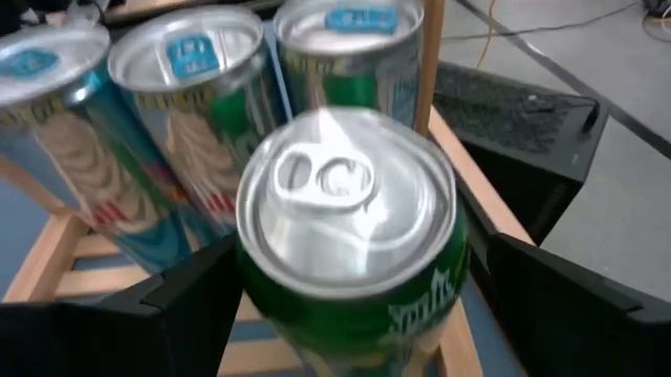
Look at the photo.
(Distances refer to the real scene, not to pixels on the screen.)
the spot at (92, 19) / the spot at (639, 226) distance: 155.7 centimeters.
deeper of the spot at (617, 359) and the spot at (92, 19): The spot at (92, 19).
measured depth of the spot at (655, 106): 151.6 centimeters.
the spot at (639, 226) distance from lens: 115.4 centimeters.
